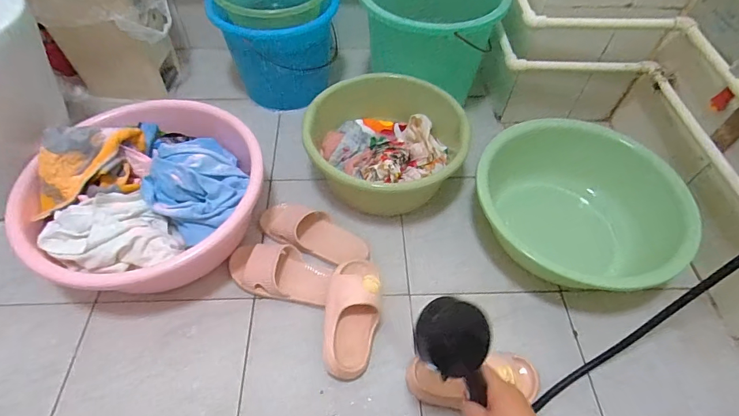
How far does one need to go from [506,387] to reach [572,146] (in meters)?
0.671

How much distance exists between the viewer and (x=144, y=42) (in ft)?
3.497

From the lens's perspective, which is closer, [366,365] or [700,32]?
[366,365]

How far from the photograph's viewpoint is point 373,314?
0.731 metres

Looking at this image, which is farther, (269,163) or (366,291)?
(269,163)

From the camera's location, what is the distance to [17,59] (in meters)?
0.767

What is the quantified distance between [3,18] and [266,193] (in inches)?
21.75

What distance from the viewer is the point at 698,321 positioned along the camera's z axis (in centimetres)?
80.3

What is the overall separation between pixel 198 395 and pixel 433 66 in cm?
93.5

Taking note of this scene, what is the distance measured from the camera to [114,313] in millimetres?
792

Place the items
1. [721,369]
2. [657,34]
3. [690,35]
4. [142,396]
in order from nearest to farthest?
[142,396] → [721,369] → [690,35] → [657,34]

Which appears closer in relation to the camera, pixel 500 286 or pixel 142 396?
pixel 142 396

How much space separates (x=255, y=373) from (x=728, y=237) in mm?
935

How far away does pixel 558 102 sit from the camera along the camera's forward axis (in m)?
1.155

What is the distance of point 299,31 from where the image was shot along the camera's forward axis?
1.096 m

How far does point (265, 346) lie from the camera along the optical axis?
74.8cm

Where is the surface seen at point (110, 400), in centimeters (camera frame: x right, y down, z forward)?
(-43.4, 32.3, 69.0)

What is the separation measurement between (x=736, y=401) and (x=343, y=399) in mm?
711

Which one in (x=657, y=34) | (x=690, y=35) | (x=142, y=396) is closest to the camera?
(x=142, y=396)

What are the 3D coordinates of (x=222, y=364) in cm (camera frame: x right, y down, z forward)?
(-26.1, 27.8, 72.9)

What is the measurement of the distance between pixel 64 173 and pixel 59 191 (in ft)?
0.124

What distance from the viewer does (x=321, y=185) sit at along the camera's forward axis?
980 mm

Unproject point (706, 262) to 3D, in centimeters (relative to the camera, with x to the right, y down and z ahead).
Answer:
(70.8, 11.4, 86.4)
